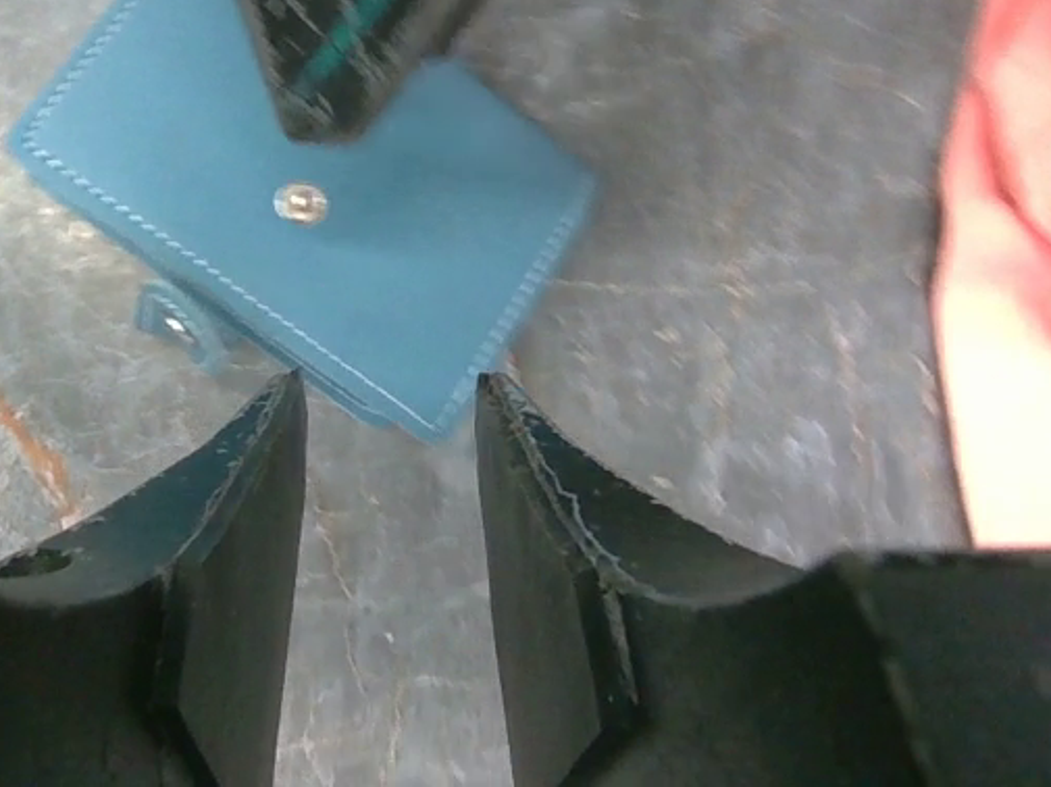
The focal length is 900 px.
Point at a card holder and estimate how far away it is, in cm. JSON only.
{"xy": [363, 255], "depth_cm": 18.3}
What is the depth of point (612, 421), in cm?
23.1
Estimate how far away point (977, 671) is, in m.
0.03
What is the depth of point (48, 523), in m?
0.22
